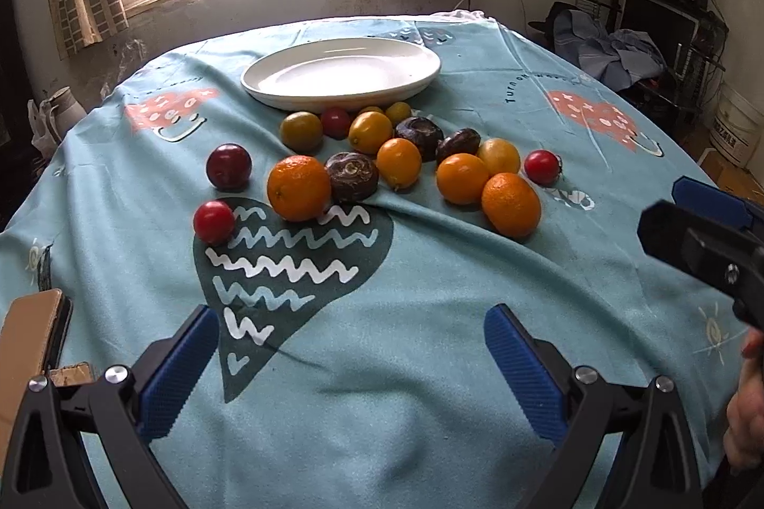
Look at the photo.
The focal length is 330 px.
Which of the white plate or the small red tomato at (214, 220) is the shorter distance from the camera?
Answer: small red tomato
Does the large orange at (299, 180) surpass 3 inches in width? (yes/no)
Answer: no
